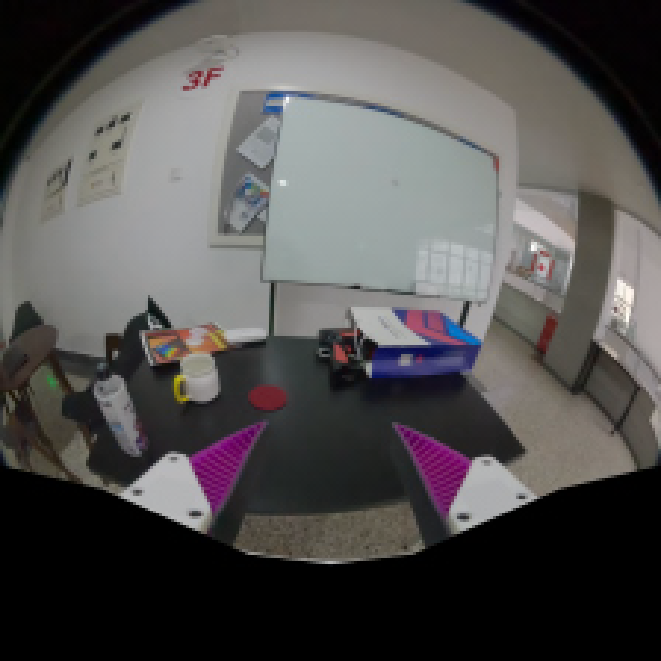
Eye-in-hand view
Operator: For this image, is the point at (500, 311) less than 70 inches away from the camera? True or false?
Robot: False.
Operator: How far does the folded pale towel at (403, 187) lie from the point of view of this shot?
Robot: This photo doesn't show any folded pale towel.
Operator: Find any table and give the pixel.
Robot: (311, 414)
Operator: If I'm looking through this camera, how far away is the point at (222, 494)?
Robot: About 3.2 inches.
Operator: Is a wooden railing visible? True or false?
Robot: False.
